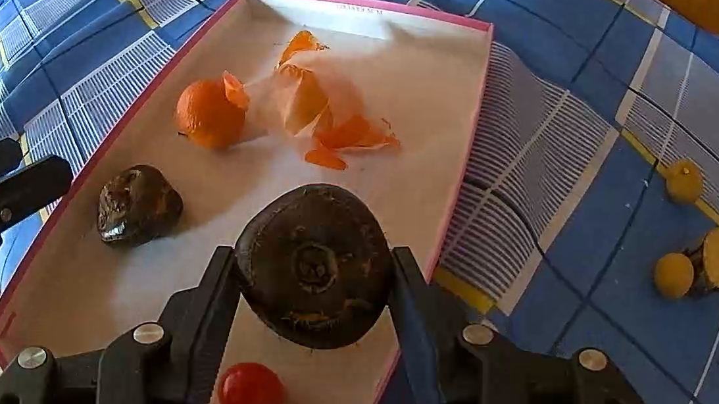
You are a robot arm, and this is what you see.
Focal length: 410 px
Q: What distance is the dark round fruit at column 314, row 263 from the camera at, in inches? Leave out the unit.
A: 4.0
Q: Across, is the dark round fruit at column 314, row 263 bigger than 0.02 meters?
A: Yep
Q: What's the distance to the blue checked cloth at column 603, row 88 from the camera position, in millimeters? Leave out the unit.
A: 218
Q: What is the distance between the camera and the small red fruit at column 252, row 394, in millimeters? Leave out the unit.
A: 132
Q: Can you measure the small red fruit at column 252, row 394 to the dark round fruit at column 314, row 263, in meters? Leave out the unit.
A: 0.074
